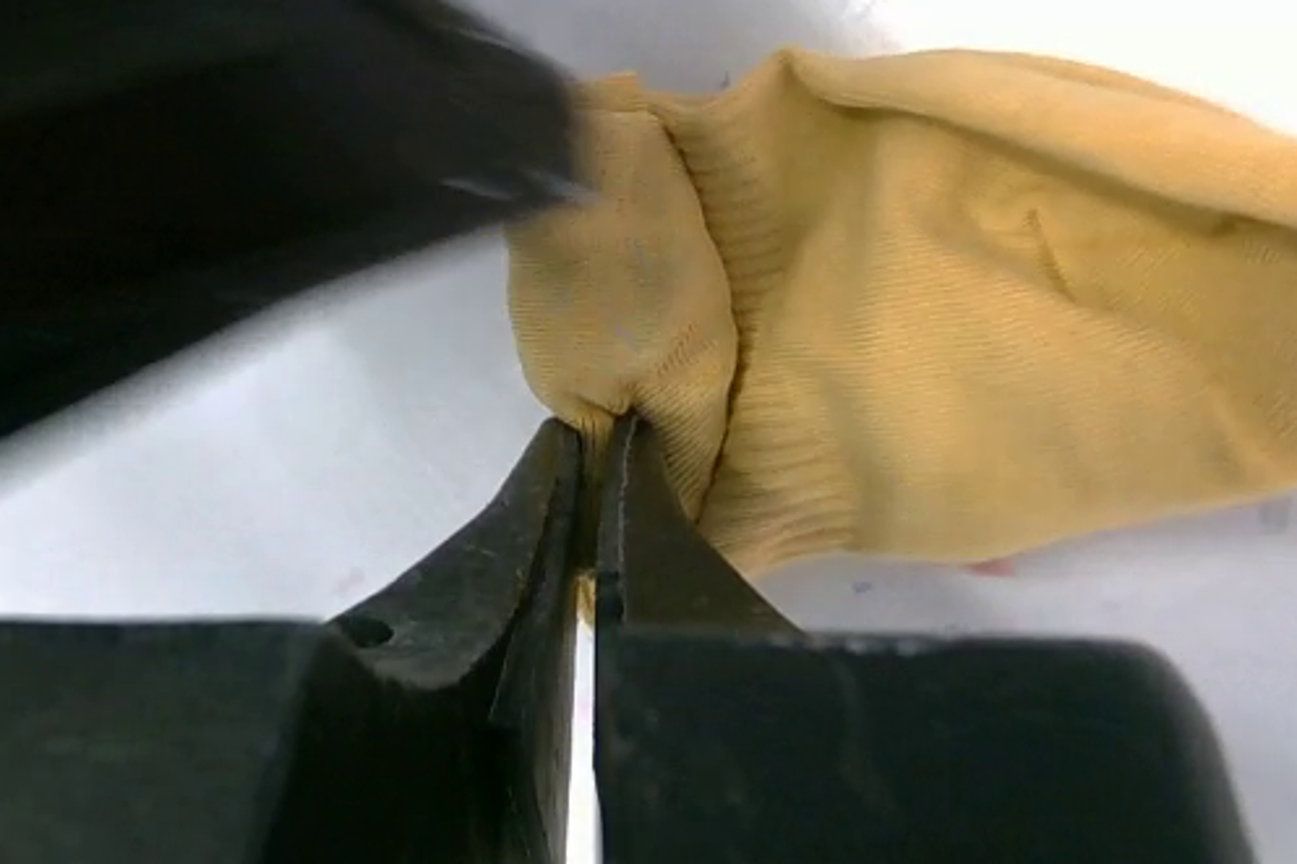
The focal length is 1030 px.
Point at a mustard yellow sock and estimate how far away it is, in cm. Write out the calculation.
Pixel: (932, 306)
Endpoints: (970, 54), (994, 555)
Span in pixels = sqrt((994 - 970)**2 + (555 - 54)**2) = 502 px
Actual span ~ 6.3 cm
Distance from the camera = focal length * actual span / span in pixels = 1030 * 6.3 / 502 = 12.9 cm
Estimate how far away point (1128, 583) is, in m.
0.14
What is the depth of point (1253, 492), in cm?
11.6
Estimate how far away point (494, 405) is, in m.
0.18
